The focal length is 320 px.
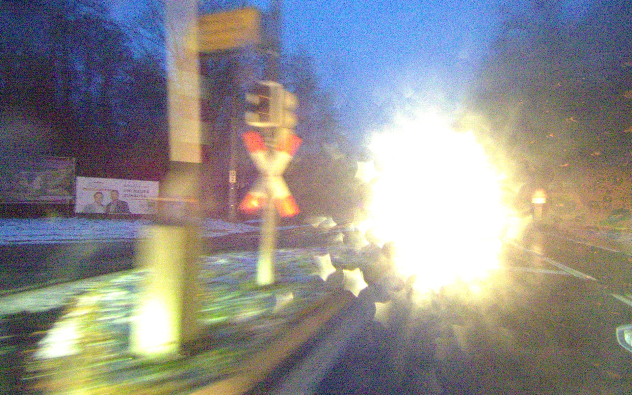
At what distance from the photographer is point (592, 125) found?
26100mm

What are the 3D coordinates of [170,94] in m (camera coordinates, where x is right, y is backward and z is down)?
(-1.29, -2.83, -0.88)

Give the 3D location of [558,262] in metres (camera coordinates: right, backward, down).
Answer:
(6.41, -8.65, 1.61)

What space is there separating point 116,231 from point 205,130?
35.2 ft

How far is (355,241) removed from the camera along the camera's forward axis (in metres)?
10.3

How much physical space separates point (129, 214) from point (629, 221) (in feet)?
103

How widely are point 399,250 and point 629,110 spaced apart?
26.3 metres

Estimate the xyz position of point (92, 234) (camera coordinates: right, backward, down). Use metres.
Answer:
(-7.46, -10.70, 1.11)

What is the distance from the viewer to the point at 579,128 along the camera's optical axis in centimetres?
3110

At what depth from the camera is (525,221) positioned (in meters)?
28.2

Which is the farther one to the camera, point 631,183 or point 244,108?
point 631,183

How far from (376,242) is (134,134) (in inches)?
764

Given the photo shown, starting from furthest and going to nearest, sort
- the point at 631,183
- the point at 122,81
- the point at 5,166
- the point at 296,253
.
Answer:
the point at 631,183 → the point at 5,166 → the point at 296,253 → the point at 122,81

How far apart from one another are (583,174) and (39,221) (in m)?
39.0

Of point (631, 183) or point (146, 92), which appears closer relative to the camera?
point (146, 92)

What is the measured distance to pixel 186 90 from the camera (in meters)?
2.84

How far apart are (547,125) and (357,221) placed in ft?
77.1

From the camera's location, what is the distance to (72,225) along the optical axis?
12.6 meters

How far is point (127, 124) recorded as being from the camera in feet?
72.9

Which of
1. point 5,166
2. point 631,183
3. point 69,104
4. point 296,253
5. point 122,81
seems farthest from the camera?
point 69,104

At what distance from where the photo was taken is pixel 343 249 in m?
8.83

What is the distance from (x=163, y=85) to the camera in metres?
2.77

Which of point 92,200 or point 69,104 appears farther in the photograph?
point 69,104
